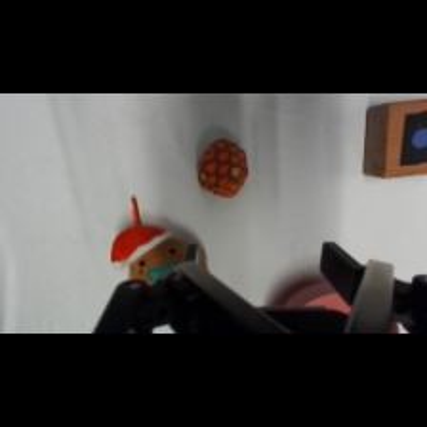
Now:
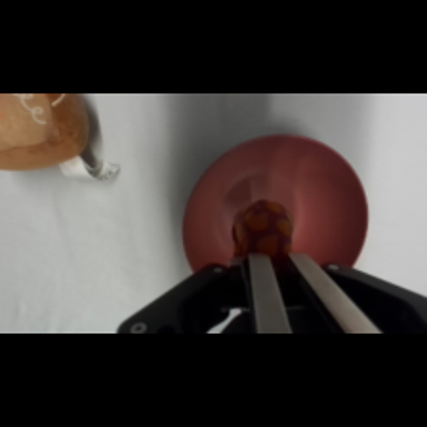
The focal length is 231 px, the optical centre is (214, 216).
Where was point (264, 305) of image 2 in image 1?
on the gripper
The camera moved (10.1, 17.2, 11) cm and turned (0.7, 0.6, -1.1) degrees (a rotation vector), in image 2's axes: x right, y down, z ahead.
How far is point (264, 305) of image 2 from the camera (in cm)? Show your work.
Match in image 1: it moves with the camera, so can't triangulate
Estimated depth ≈ 8.1 cm
